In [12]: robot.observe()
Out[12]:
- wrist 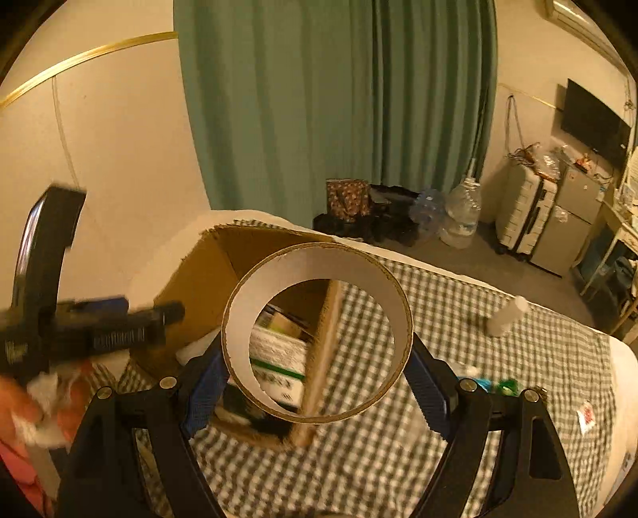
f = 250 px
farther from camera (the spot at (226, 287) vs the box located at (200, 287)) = spot at (226, 287)
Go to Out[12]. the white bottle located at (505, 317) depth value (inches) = 12.8
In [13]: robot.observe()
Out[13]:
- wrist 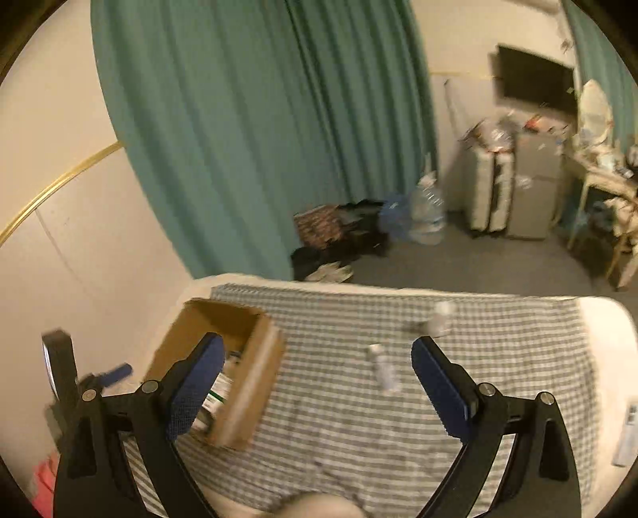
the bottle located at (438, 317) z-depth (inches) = 16.2
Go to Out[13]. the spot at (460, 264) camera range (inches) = 53.9
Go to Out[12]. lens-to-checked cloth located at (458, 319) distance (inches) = 15.5
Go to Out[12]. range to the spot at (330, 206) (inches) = 63.7
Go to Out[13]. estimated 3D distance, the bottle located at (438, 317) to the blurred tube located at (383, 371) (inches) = 5.9
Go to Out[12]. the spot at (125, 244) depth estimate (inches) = 17.5
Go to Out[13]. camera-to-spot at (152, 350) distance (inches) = 23.4
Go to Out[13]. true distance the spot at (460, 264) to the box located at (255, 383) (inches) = 55.9
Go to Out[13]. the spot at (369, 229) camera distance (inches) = 68.9
